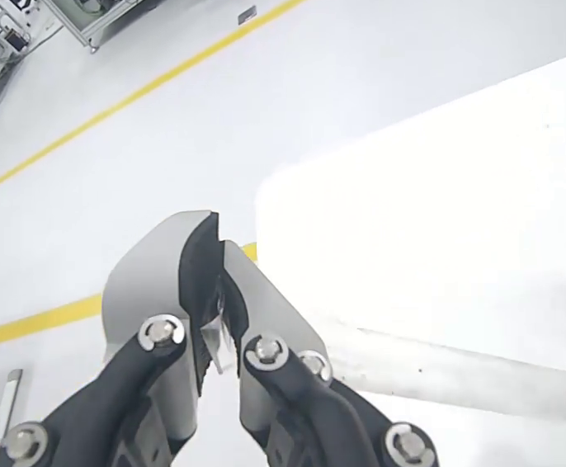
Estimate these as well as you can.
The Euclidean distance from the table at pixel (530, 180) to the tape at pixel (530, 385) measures 216 millimeters.
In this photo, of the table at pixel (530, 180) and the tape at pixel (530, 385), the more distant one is the table.
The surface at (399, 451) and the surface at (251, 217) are 1403 millimeters apart.
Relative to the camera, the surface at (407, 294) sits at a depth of 447 millimeters.
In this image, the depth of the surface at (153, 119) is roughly 2156 millimeters.
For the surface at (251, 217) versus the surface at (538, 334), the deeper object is the surface at (251, 217).
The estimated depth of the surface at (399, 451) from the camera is 77 millimeters.
